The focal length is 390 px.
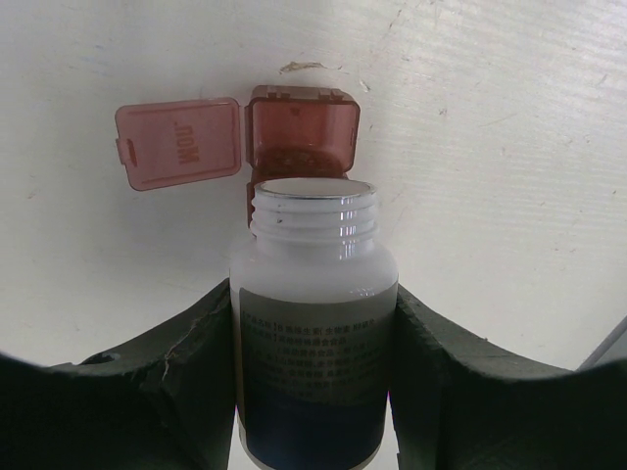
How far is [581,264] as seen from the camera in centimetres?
21.5

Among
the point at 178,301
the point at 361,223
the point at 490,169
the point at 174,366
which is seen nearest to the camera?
the point at 174,366

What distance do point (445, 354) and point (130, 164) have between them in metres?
0.10

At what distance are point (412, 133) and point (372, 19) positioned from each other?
0.05m

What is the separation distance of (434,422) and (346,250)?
44 mm

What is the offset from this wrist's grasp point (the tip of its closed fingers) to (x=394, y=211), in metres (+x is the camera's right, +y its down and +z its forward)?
(0.038, -0.031, 0.033)

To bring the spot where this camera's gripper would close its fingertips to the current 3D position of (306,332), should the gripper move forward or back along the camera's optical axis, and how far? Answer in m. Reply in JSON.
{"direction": "back", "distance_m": 0.053}

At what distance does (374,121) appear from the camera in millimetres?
156

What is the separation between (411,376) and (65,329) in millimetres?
196

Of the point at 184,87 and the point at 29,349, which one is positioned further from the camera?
the point at 29,349

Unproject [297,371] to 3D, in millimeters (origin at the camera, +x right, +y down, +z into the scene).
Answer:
(-4, 34, 99)

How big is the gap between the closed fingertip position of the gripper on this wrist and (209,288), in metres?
0.07

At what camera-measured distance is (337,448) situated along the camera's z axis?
0.11 m

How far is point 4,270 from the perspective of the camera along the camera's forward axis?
0.598ft

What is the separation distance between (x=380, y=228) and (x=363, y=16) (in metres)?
0.09

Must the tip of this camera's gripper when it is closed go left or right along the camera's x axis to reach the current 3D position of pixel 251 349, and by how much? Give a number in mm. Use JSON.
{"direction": "left", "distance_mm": 17}

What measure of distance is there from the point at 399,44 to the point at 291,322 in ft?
0.36

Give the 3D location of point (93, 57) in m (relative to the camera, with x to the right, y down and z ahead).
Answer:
(-0.078, -0.064, 0.134)

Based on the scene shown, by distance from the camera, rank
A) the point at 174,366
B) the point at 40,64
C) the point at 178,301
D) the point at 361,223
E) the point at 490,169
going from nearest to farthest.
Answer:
the point at 174,366
the point at 361,223
the point at 40,64
the point at 490,169
the point at 178,301

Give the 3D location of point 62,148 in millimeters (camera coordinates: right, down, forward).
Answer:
(-100, -36, 151)

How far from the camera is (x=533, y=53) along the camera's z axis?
146mm

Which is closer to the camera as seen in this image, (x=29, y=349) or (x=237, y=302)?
(x=237, y=302)

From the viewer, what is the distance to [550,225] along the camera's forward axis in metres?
0.20

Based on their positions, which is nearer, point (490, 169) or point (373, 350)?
point (373, 350)

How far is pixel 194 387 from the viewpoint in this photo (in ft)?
0.28

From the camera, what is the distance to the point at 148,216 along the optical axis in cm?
17.2

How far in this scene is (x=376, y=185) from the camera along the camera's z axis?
173mm
